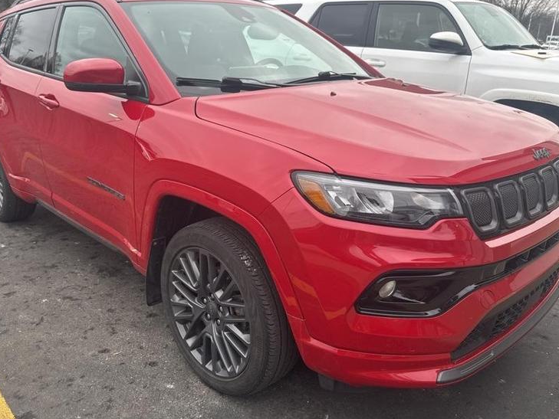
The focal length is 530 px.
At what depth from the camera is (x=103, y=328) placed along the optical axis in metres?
3.02

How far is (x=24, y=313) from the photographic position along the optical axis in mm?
3132

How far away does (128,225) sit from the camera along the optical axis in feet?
9.19

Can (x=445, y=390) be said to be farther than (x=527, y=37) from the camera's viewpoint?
No

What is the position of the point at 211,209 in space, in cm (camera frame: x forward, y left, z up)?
(230, 30, 0)

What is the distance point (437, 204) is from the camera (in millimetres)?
1852

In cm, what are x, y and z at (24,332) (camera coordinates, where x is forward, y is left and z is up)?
(294, 143, -69)

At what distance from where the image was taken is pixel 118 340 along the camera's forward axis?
292 cm

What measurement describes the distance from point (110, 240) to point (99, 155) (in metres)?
0.50

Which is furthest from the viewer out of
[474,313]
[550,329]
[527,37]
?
[527,37]

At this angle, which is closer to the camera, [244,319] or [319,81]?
[244,319]

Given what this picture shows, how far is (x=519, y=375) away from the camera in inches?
108

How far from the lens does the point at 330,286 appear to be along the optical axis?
1887 mm

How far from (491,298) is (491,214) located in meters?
0.30

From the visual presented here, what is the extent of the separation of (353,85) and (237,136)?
1.01 m

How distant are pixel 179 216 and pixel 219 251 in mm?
494

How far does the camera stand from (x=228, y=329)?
2385 millimetres

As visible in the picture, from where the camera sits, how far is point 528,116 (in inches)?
108

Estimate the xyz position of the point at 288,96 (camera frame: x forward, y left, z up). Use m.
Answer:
(2.47, -0.04, 0.52)

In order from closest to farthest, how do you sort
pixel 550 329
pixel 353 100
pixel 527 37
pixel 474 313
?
pixel 474 313
pixel 353 100
pixel 550 329
pixel 527 37

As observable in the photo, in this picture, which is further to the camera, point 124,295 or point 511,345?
point 124,295

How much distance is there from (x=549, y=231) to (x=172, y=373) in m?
1.83

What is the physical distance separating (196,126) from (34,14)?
7.66 ft
